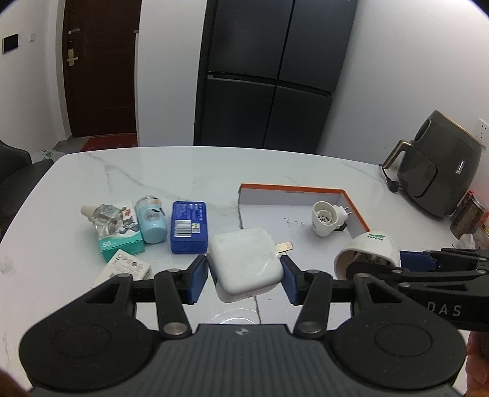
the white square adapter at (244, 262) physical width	0.04 meters.
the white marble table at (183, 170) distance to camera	0.51 meters.
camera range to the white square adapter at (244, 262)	0.13 meters.
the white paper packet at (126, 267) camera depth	0.28 meters.
